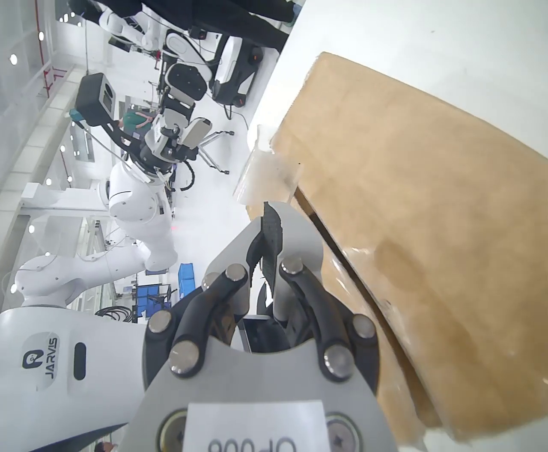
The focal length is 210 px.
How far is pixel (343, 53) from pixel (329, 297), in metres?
~0.471 metres

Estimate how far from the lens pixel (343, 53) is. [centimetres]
Maybe 37.2 centimetres.

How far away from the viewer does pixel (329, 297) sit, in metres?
Pixel (329, 297) sits about 0.075 metres away.

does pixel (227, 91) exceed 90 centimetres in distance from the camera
Yep

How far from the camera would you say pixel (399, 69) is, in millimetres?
It's about 283 millimetres away.

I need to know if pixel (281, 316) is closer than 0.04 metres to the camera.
Nope

